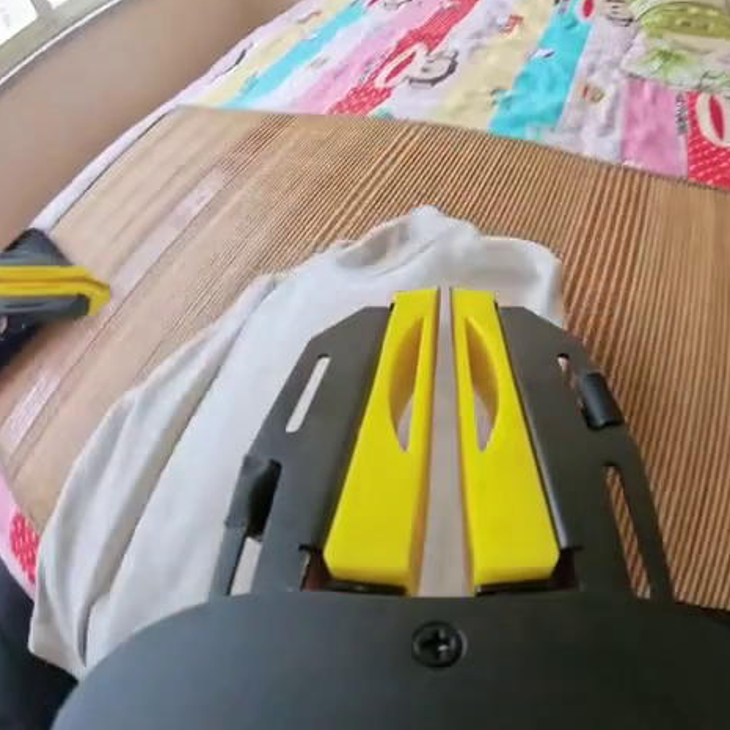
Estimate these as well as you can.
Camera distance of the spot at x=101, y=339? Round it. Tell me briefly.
Somewhere near 74 cm.
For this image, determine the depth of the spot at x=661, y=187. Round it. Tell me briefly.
The camera is 59 cm from the spot at x=661, y=187.
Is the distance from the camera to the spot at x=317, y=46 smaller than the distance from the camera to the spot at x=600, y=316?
no
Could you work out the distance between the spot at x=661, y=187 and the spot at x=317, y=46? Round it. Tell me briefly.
Around 115 cm, point to point.
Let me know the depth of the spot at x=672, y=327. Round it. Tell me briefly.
It's about 48 cm away.
